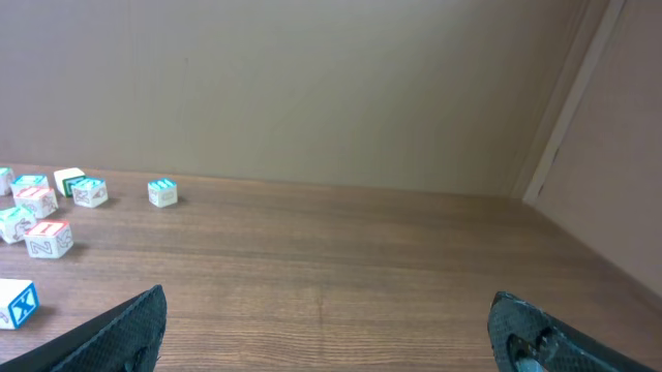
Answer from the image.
Q1. What distance is the spot at (x=595, y=122) from the camera at? (Unit: centimeters)
A1. 60.8

Q2. I'd like the distance from the camera to the spot at (x=396, y=42). (Unit: centimeters)
A2. 57.0

Q3. I need to know if the spot at (x=439, y=140) is closer than 30 cm to the camera. Yes or no?
A3. no

Q4. I need to know: is the spot at (x=430, y=287) nearer the camera than the spot at (x=207, y=55) is? Yes or no?
A4. yes

Q5. Estimate the camera's range to the spot at (x=295, y=316). (Unit: centimeters)
A5. 33.7

Q6. I'd like the distance from the camera to the spot at (x=642, y=216). (Unit: centimeters)
A6. 50.8

